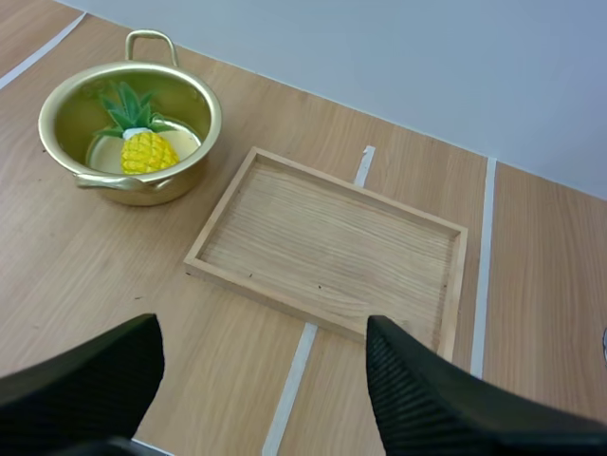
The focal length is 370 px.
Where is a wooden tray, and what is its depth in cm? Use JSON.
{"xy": [321, 249], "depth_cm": 38.5}
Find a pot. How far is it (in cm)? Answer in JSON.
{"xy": [72, 113], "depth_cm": 37.0}
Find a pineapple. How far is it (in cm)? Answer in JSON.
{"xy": [148, 152], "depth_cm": 35.4}
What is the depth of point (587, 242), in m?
0.457
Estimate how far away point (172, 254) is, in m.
0.366
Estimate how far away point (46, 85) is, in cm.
45.0
